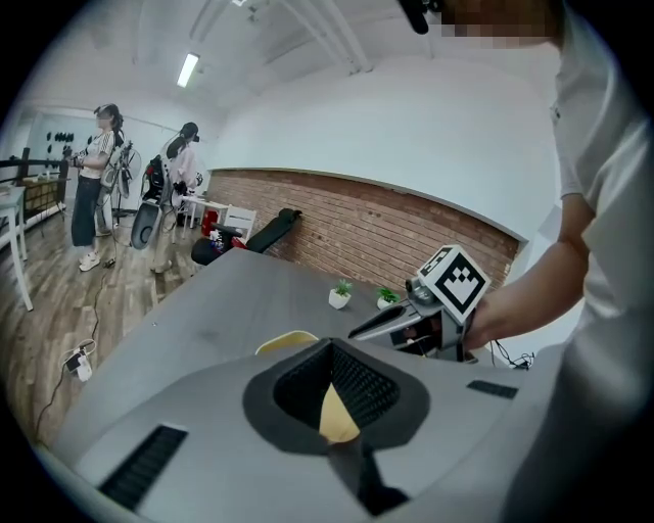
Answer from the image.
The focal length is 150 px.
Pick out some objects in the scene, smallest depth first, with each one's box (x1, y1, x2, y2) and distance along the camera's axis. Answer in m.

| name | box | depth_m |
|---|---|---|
| small potted plant | [329, 279, 353, 310] | 0.464 |
| small potted plant | [377, 287, 400, 310] | 0.557 |
| black office chair | [191, 208, 301, 266] | 1.049 |
| white chair | [223, 205, 256, 243] | 1.716 |
| red bag | [201, 210, 218, 237] | 2.622 |

